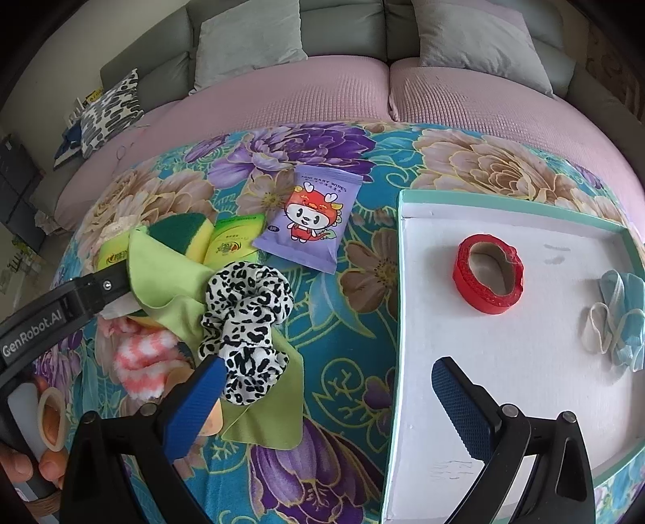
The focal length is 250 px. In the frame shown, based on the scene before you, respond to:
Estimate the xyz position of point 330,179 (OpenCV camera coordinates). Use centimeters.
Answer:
(0.3, -9.0, 19.9)

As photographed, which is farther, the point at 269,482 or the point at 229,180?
the point at 229,180

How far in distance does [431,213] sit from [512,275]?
8.0 cm

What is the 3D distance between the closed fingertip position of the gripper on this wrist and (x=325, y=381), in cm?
3.0

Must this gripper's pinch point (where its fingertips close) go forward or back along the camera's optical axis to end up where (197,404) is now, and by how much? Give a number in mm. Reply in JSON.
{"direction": "back", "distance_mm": 52}

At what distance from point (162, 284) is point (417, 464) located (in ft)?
0.61

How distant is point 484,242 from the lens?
0.492ft

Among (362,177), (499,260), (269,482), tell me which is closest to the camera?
(269,482)

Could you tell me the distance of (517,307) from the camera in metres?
0.14

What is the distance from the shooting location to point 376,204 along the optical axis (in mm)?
201

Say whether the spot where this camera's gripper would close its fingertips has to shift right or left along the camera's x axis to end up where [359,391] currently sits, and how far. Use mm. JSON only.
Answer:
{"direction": "right", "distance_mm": 19}

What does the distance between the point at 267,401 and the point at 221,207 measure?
192 mm

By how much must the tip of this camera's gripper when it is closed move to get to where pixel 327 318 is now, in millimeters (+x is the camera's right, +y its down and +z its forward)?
(-1, -14, 35)

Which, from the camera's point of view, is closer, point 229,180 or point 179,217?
point 179,217

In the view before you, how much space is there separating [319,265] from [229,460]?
15.4 cm

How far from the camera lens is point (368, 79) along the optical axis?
15.44 inches

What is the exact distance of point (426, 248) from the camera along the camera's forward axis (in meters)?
0.17

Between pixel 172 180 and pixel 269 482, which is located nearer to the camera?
pixel 269 482

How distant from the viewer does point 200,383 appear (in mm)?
82

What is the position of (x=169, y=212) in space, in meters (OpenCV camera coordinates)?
(-0.192, -0.089, 0.249)

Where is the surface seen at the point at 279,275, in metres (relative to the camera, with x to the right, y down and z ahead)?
(-0.031, -0.006, 0.158)

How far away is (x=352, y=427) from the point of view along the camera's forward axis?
133 millimetres

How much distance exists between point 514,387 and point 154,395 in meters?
0.24

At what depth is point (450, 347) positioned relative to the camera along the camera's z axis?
5.55 inches

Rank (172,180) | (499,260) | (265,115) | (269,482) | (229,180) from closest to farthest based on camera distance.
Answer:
1. (269,482)
2. (499,260)
3. (229,180)
4. (172,180)
5. (265,115)

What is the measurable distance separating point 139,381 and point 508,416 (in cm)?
20.2

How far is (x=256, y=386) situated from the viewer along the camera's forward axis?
0.14 meters
